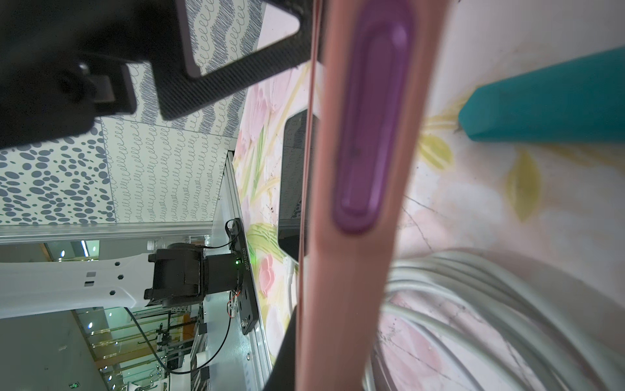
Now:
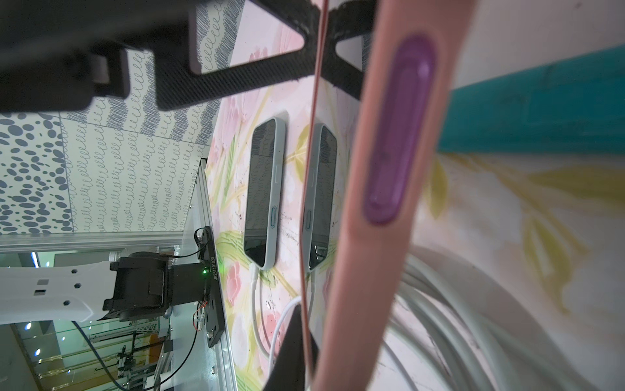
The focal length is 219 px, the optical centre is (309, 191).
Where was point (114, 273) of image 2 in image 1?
[153, 264]
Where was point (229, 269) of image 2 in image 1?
[262, 261]
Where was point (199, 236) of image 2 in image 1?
[230, 227]
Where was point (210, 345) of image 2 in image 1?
[244, 332]
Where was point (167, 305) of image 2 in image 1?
[203, 293]
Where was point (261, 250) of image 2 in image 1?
[296, 241]
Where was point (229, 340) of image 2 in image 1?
[264, 330]
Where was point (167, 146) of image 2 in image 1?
[196, 140]
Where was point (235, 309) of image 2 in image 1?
[269, 301]
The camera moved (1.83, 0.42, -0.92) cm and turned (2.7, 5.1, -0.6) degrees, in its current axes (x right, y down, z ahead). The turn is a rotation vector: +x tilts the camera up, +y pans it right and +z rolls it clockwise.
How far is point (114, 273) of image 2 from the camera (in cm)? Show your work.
Same point in image 1: (153, 264)
Lens distortion: small
Without the rotation = (153, 264) rotated by (-2.7, -5.1, 0.6) degrees = (117, 280)
Shift in y = 280 - 273 = 7 px, too small to triangulate
Depth by eye ≈ 31.2 cm
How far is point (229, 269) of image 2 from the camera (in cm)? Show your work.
Same point in image 1: (262, 261)
Lens distortion: small
Without the rotation = (262, 261) rotated by (-2.7, -5.1, 0.6) degrees = (239, 274)
Shift in x = 239 - 229 = 10 px
Pixels from centre = 239 - 309 = -70 px
Depth = (focal length · move right - pixels from centre · move ahead) / shift = (219 · 1.83 - (-70) · (-0.92)) / 10 = (400.77 - 64.4) / 10 = 336.37 / 10 = 33.6 cm
